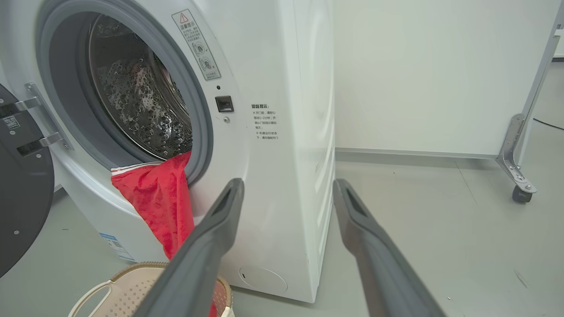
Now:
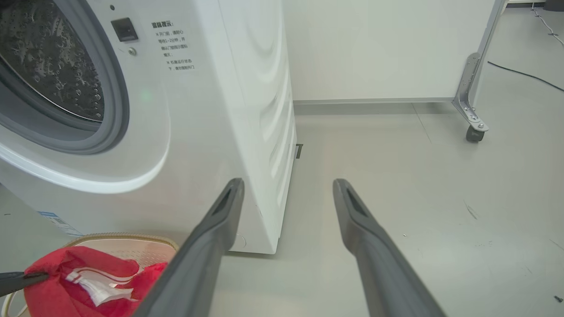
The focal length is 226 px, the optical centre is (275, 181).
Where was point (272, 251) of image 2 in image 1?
[312, 299]
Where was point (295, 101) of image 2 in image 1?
[337, 148]
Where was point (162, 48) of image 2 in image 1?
[255, 122]
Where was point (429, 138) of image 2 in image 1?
[472, 195]
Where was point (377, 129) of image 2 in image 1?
[417, 181]
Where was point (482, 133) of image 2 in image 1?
[529, 194]
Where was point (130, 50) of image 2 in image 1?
[225, 118]
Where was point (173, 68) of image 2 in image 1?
[260, 137]
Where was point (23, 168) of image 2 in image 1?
[102, 196]
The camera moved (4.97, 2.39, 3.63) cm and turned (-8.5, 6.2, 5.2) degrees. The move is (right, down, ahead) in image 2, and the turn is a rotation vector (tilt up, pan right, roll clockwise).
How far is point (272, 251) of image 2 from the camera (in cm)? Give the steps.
Match in image 1: (312, 299)
Lens distortion: small
With the camera's turn undone = (312, 299) rotated by (8.5, -6.2, -5.2) degrees = (294, 256)
Shift in x = 294 - 272 = 22 px
Pixels from centre = 294 - 275 = 19 px
Depth = (focal length × move right - pixels from centre × move ahead) / shift = (226 × 4.97 - 19 × 3.63) / 22 = (1123.22 - 68.97) / 22 = 1054.25 / 22 = 47.9 cm
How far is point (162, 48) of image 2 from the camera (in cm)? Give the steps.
Match in image 1: (255, 122)
Lens distortion: small
With the camera's turn undone = (255, 122) rotated by (8.5, -6.2, -5.2) degrees = (221, 86)
Shift in x = 221 - 162 = 59 px
Pixels from centre = 221 - 275 = -54 px
Depth = (focal length × move right - pixels from centre × move ahead) / shift = (226 × 4.97 - (-54) × 3.63) / 59 = (1123.22 - (-196.02)) / 59 = 1319.24 / 59 = 22.4 cm
